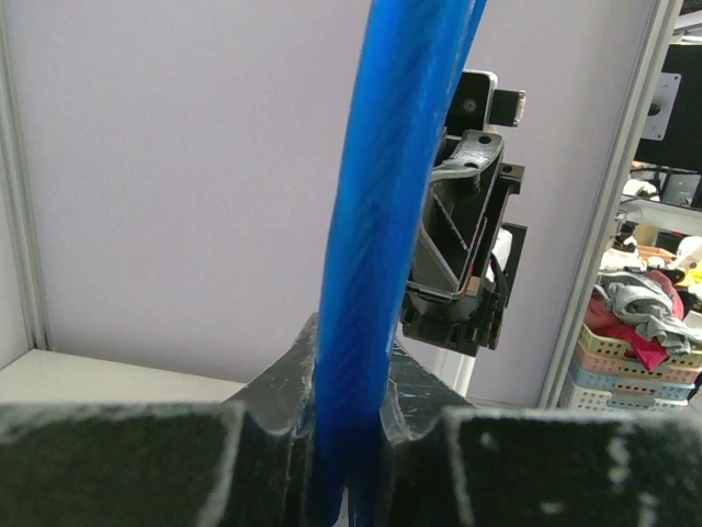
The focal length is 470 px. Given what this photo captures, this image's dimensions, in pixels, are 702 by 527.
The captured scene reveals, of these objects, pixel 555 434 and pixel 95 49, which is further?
pixel 95 49

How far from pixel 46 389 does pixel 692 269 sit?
1.492m

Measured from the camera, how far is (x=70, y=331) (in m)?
0.982

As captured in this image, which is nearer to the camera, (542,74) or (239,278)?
(542,74)

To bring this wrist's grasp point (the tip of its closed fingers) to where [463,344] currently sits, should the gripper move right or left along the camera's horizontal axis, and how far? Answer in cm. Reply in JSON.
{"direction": "right", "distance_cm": 9.3}

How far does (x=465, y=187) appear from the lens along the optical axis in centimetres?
25.0

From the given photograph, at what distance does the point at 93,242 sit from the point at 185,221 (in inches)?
7.68

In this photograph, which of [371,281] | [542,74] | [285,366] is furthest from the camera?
[542,74]

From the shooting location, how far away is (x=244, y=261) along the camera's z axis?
0.889m

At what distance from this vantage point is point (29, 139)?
84.3 centimetres

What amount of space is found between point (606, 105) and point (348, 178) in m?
0.796

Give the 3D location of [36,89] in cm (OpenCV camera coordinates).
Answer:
(-53.9, -29.8, 80.9)

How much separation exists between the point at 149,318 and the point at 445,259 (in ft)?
2.794

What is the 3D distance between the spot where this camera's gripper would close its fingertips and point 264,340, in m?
0.824

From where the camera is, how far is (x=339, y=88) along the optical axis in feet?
2.499

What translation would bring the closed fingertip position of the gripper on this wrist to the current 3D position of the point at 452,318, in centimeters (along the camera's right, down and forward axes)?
(7.9, 2.5, 21.7)

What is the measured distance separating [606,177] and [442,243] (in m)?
0.631

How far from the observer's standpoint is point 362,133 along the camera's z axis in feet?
0.225

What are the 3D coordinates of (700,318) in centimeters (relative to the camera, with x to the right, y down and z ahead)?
(82.2, 13.0, 108.7)

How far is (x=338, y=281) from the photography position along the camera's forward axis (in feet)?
0.248

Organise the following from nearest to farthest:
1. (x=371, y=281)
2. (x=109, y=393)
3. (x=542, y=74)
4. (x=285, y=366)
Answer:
(x=371, y=281)
(x=285, y=366)
(x=542, y=74)
(x=109, y=393)

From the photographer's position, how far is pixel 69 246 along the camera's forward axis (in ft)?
2.999

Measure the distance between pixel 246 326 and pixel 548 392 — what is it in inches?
23.50

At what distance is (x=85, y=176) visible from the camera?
2.818ft

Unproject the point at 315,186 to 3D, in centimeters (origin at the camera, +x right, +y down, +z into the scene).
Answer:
(-6.2, -13.5, 82.4)

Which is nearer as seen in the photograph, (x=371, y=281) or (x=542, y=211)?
(x=371, y=281)

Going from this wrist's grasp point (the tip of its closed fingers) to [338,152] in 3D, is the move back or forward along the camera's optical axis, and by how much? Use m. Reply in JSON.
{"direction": "forward", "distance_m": 0.649}
